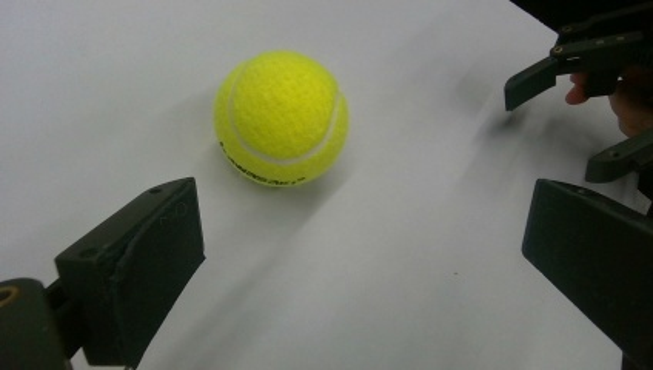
Depth reading at the tennis ball?
139 mm

The tennis ball width?
61 mm

